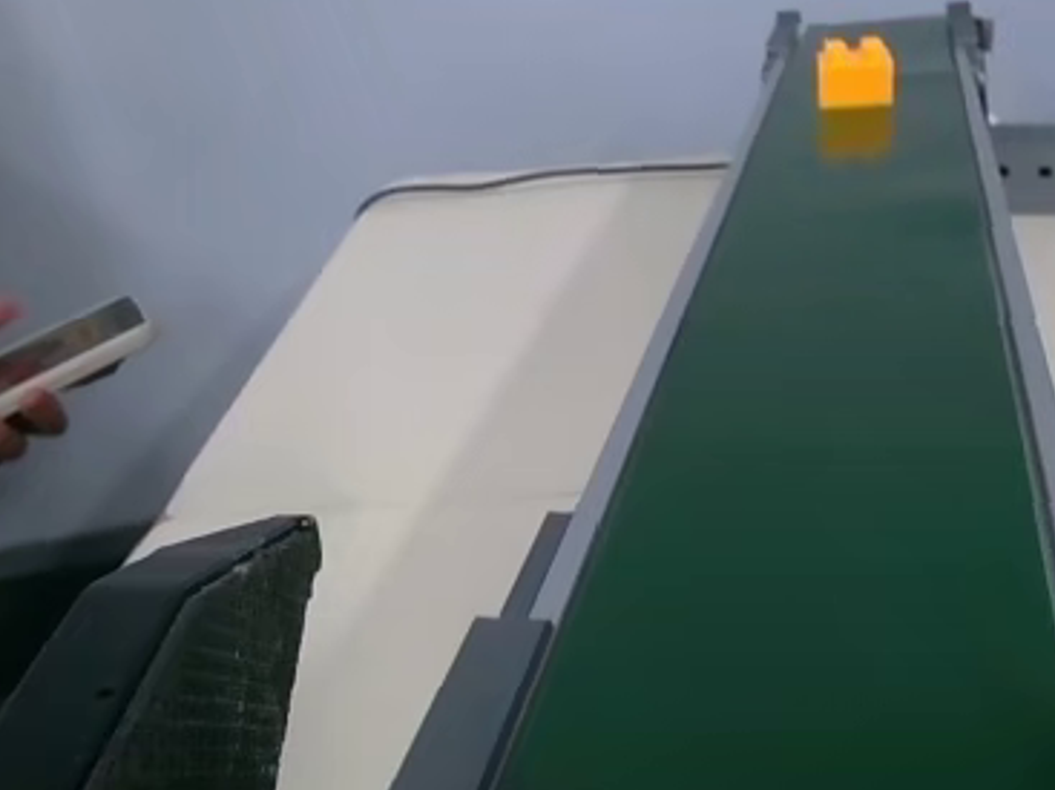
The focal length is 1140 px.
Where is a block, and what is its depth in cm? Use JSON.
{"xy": [858, 76], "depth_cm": 45.9}
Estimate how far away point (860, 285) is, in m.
0.28
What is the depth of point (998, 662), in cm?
15.7
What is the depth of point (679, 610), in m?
0.17
